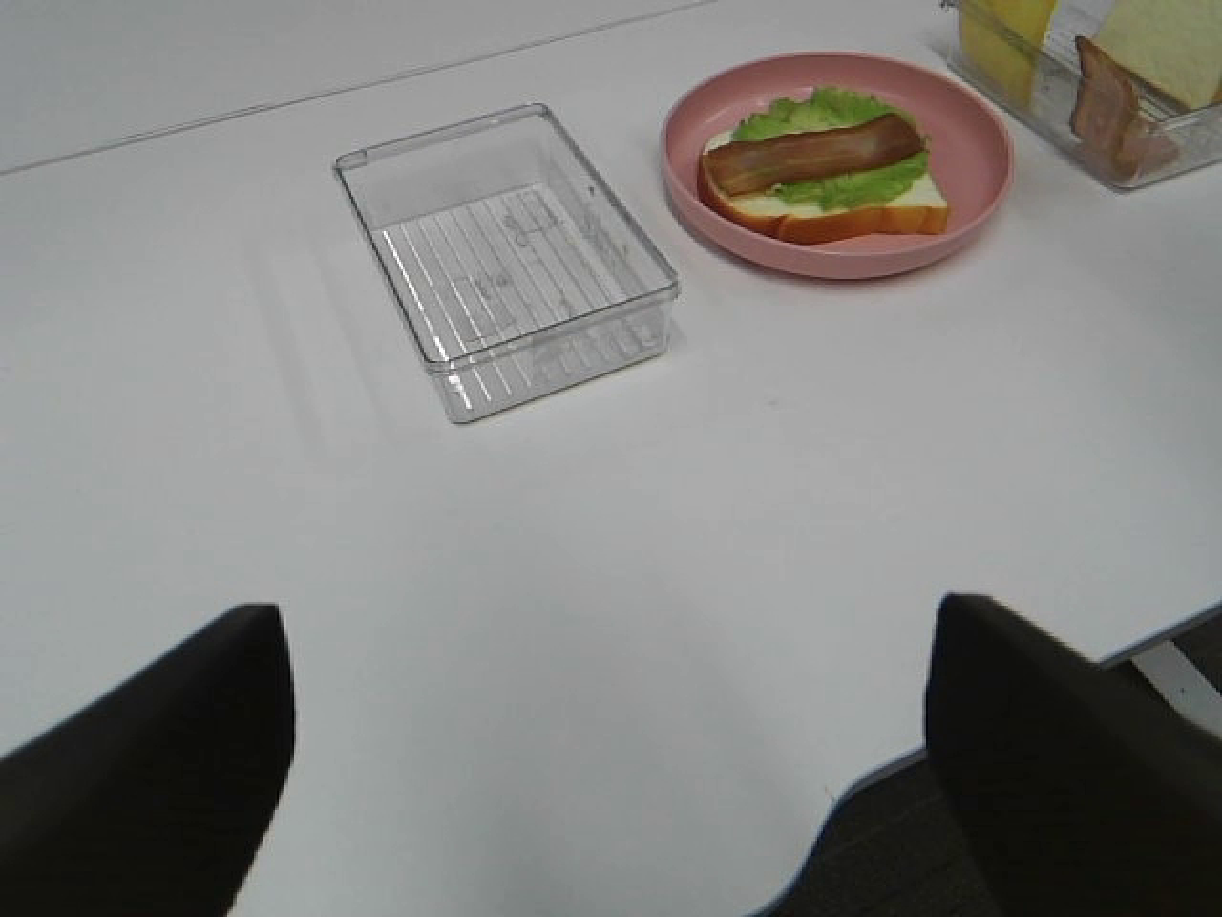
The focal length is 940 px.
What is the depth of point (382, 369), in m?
0.499
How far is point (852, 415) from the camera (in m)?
0.468
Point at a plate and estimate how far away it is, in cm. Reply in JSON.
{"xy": [969, 138], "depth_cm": 58.5}
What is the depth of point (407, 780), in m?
0.356
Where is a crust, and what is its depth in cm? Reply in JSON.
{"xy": [808, 230], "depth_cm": 54.0}
